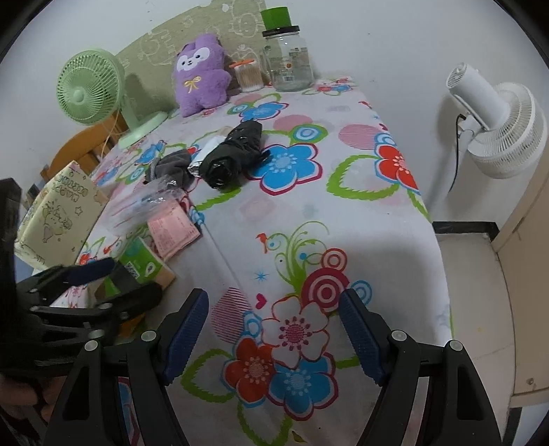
- For this image, determine the depth of the point at (215, 241). [centimeters] Round it.
- roughly 17 centimetres
- Estimate depth: the point at (172, 361). [centimeters] Round it.
- roughly 6 centimetres
- Tell me if the point at (174, 214) is beyond 30 centimetres from the camera. Answer yes or no.
- no
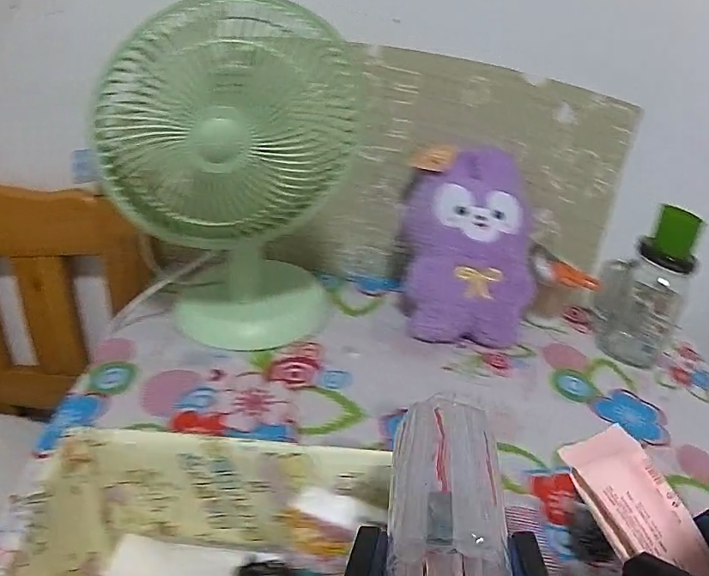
- For this image, determine the depth of the point at (223, 443). [centimeters] Round it.
- roughly 25 centimetres
- Estimate depth: the point at (152, 181). [centimeters] Round it.
- roughly 39 centimetres
- Tell me if the point at (676, 43) is beyond 120 centimetres from the camera. Answer yes or no.
- no
